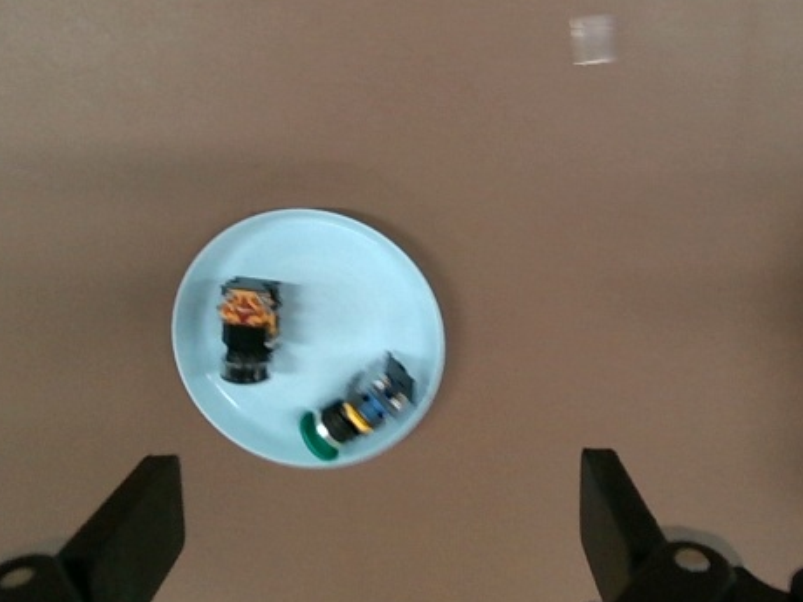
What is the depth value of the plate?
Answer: 0.469m
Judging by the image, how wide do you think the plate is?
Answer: 0.187m
